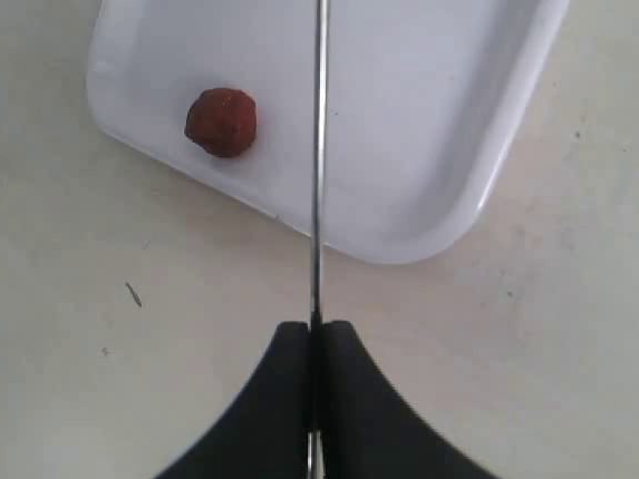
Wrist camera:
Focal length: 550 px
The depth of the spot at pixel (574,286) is 14 centimetres.
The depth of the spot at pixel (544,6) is 14 centimetres.
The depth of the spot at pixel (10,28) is 30 centimetres.
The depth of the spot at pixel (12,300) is 29 centimetres.
